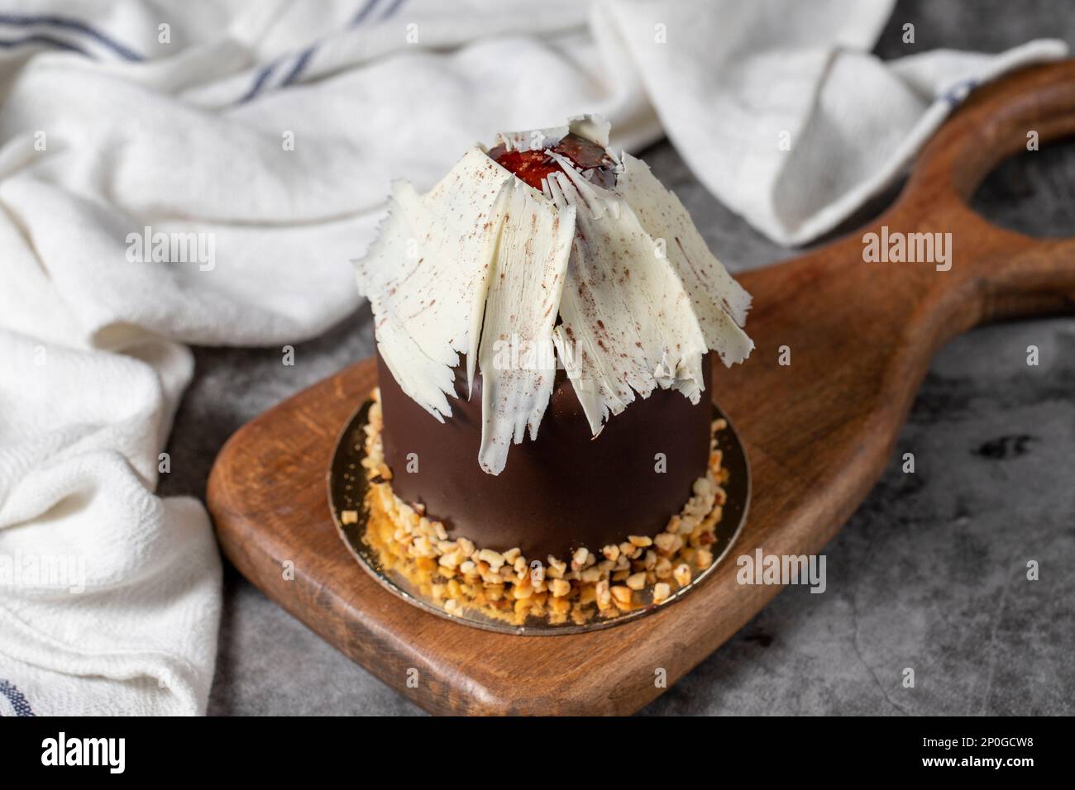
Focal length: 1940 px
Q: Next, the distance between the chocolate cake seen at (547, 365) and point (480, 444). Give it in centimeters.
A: ~2.6 cm.
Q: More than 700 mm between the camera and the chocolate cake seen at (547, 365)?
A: No.
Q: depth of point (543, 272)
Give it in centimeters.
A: ~42.4 cm.
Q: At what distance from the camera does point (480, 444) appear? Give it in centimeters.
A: ~43.3 cm.
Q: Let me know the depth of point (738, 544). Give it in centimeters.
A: ~47.2 cm.
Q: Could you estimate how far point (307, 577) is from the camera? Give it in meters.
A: ~0.465 m.
